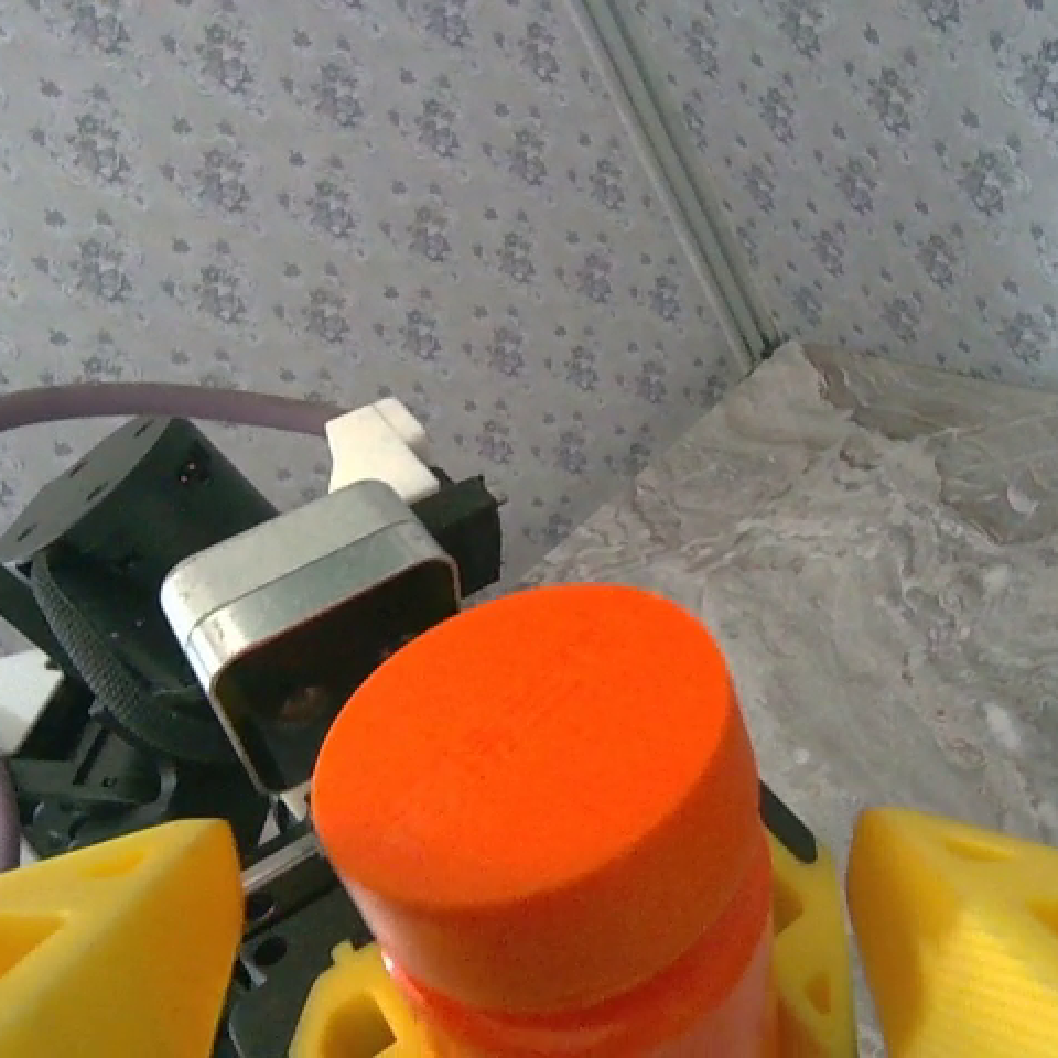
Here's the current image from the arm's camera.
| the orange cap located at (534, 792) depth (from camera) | 0.083 meters |
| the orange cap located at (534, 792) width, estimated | 0.043 meters |
